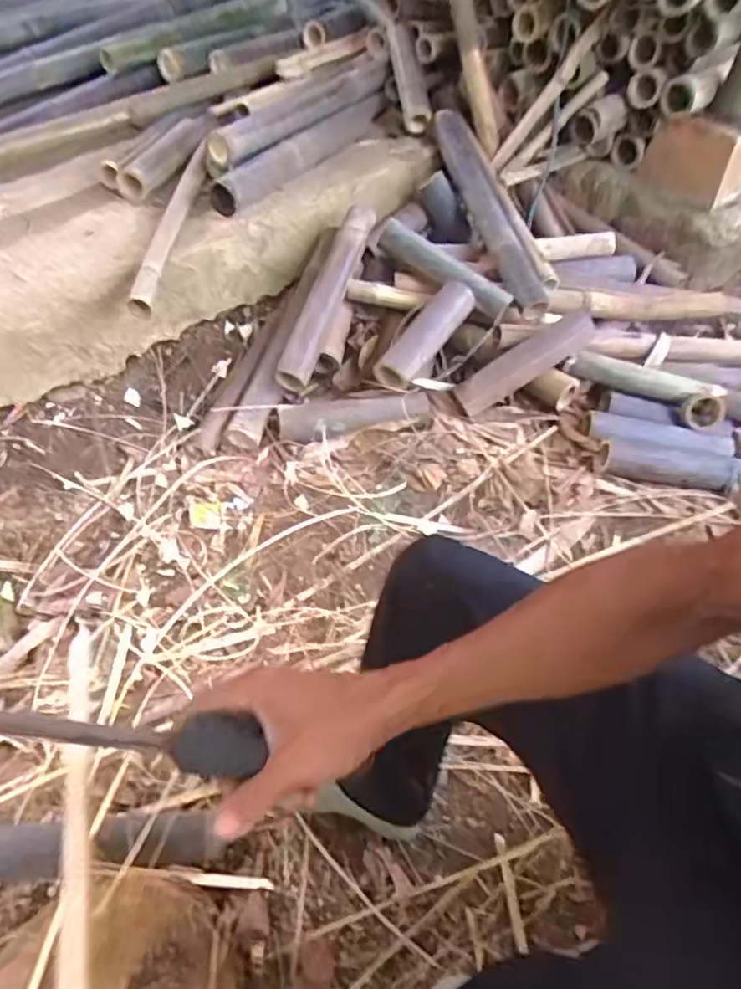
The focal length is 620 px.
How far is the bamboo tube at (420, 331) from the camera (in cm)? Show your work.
Edges: (467, 287), (386, 387)
Actual size ≈ 28.0 cm
Size in the image = √((467 - 386)² + (387 - 287)²) = 129 px
Depth = focal length × actual size / size in the image = 620 × 28.0 / 129 = 134.6 cm
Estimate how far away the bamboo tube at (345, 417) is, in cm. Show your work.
Edges: (278, 425), (430, 402)
Actual size ≈ 32.7 cm
Size in the image = √((430 - 278)² + (425 - 402)²) = 154 px
Depth = focal length × actual size / size in the image = 620 × 32.7 / 154 = 131.6 cm
